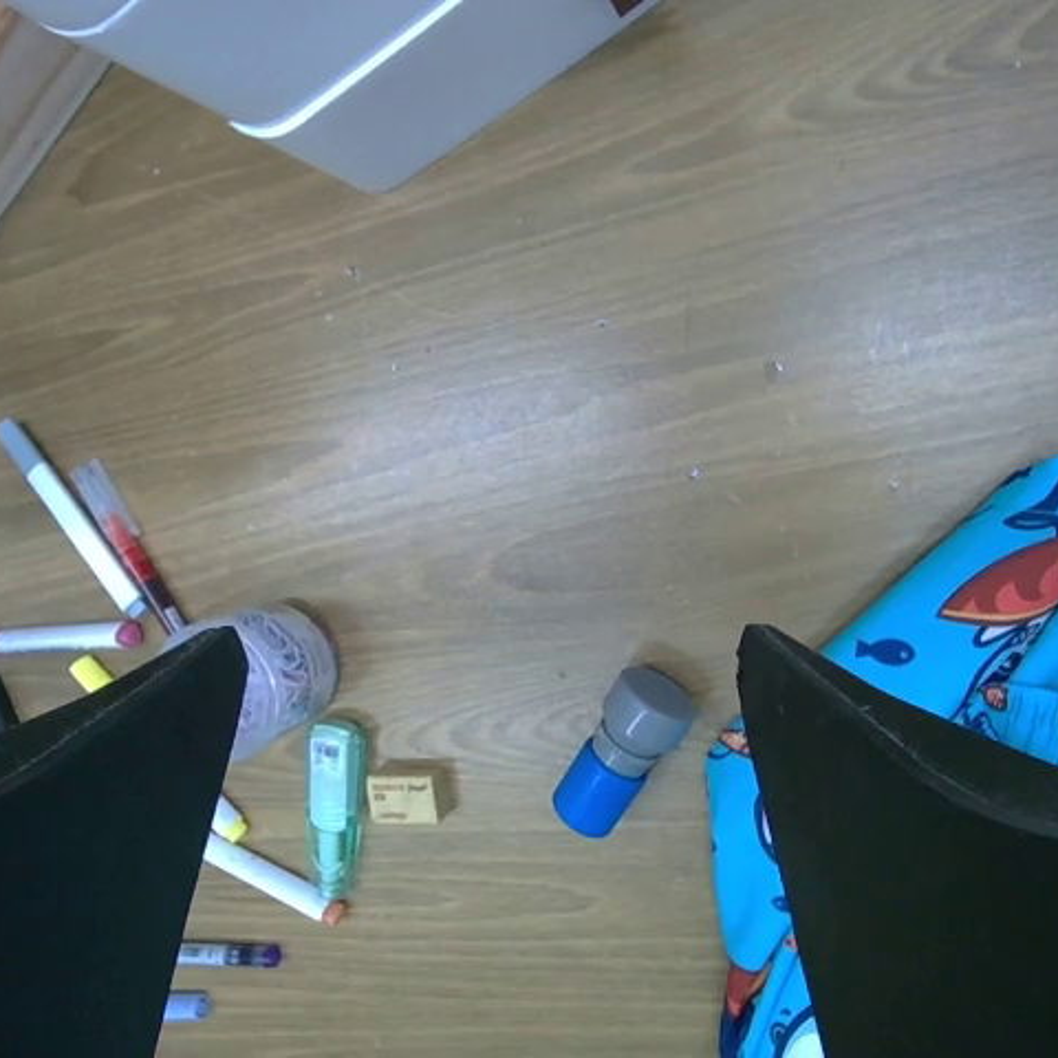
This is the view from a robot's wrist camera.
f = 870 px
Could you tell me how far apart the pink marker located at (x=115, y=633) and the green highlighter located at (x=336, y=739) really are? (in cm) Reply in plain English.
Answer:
Straight-line distance, the pink marker located at (x=115, y=633) to the green highlighter located at (x=336, y=739): 13cm.
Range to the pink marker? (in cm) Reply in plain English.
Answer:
Measured from the camera, the pink marker is 42cm away.
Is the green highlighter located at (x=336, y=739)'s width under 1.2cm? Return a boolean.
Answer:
false
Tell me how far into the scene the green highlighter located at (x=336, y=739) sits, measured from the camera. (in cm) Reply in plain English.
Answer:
The scene depth at the green highlighter located at (x=336, y=739) is 38cm.
